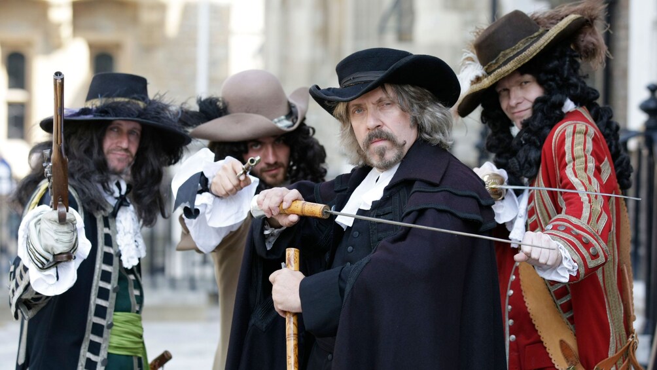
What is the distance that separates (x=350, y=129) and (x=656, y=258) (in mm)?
3637

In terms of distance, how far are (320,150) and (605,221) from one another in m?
1.86

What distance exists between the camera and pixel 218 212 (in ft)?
12.9

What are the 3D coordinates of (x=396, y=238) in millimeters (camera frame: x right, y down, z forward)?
(225, 176, 2893)

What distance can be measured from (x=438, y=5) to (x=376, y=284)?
26.6ft

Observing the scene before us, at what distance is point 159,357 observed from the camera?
4.26 meters

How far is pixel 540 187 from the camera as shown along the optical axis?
3.40 metres

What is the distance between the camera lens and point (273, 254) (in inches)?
133

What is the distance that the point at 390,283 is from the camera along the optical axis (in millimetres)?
2814

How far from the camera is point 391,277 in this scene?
281 centimetres

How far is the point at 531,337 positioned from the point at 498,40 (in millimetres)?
1272

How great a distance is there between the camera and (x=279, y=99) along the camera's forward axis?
15.0ft

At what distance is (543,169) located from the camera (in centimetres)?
358

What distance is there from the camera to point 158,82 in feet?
58.2

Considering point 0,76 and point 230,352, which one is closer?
point 230,352

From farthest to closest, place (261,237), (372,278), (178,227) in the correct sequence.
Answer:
(178,227) → (261,237) → (372,278)

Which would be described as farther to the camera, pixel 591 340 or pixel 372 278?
pixel 591 340

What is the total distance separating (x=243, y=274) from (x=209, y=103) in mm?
1382

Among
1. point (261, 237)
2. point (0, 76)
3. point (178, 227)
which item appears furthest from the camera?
point (0, 76)

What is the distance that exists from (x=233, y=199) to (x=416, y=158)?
1128 millimetres

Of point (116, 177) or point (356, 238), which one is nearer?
point (356, 238)

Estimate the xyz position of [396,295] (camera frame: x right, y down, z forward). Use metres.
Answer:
(0.22, 0.36, 2.81)

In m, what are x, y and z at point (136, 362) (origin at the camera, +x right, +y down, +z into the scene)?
(-0.86, 0.80, 3.92)
